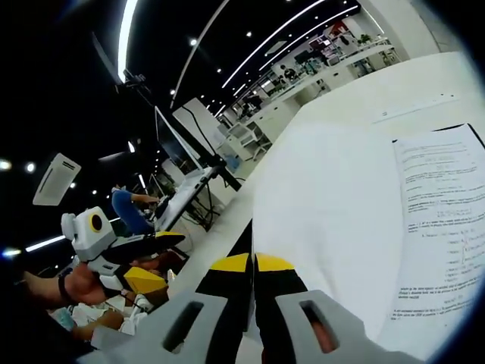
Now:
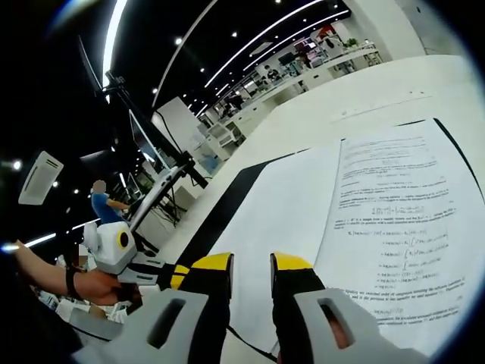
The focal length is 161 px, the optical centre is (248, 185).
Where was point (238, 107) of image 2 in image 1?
[257, 107]
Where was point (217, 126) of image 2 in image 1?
[237, 126]
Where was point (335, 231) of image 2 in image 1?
[409, 233]
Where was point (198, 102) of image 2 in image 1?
[216, 103]
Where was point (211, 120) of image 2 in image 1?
[230, 121]
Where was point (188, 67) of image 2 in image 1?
[204, 67]
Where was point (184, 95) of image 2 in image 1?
[202, 96]
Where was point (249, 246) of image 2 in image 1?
[319, 257]
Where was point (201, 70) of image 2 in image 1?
[218, 70]
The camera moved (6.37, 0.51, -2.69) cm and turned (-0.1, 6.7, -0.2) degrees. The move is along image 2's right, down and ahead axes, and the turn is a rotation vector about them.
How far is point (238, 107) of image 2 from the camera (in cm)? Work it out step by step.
In image 1: (257, 107)
Lens distortion: too large to triangulate
Depth by eye ~ 434.8 cm
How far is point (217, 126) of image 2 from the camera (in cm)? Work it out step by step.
In image 1: (237, 126)
Lens distortion: small
Corrected for the turn = (237, 126) rotated by (0.1, -6.7, 0.2) degrees = (218, 125)
Parallax in x = 218 - 217 = 1 px, too small to triangulate
Depth by eye ~ 306.5 cm
